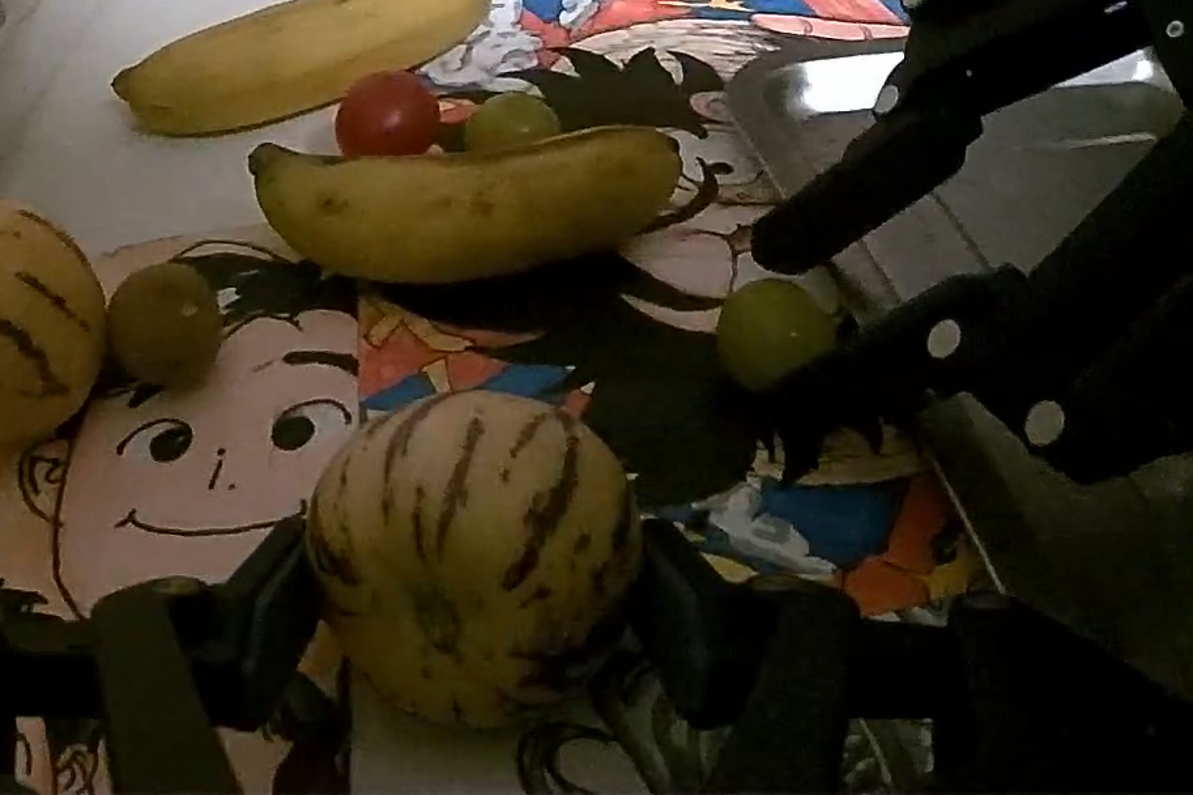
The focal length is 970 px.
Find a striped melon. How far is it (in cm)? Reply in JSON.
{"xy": [474, 526], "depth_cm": 12.7}
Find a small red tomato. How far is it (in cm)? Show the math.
Pixel: (387, 113)
Edges: (336, 114), (439, 112)
Apparent size = √((439 − 336)² + (114 − 112)²) = 103 px
Actual size ≈ 2.9 cm
Distance from the camera = focal length × actual size ÷ apparent size = 970 × 2.9 ÷ 103 = 27.3 cm
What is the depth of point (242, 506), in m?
0.194
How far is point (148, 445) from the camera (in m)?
0.208
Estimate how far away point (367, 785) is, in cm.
14.6
